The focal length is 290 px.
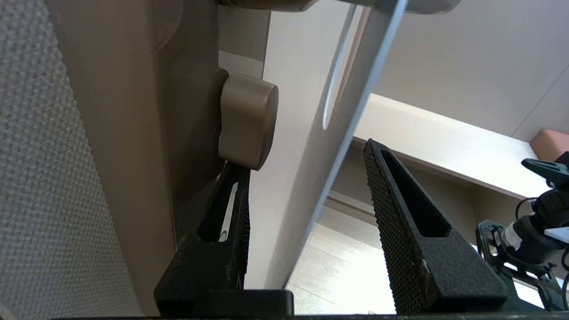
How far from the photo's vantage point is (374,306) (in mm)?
1113

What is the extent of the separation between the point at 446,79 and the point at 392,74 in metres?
0.192

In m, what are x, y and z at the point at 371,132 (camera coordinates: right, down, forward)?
(0.337, -0.124, 1.109)

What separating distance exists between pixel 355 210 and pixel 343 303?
46.3cm

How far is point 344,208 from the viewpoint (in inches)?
55.78

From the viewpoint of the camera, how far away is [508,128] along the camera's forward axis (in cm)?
110.2

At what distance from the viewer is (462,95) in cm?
107.9

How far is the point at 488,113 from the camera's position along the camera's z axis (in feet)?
3.590

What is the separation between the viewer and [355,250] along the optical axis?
129.9cm

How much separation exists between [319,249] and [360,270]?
0.633ft

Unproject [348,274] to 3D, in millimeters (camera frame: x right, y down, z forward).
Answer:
(266, 458, 1195)

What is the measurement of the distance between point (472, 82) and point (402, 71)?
249mm

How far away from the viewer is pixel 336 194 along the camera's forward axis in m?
1.443

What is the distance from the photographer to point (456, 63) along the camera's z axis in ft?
3.376

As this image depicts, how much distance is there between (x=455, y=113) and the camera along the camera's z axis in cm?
112.4

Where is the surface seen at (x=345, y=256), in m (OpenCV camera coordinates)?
(0.268, 0.403, 1.257)
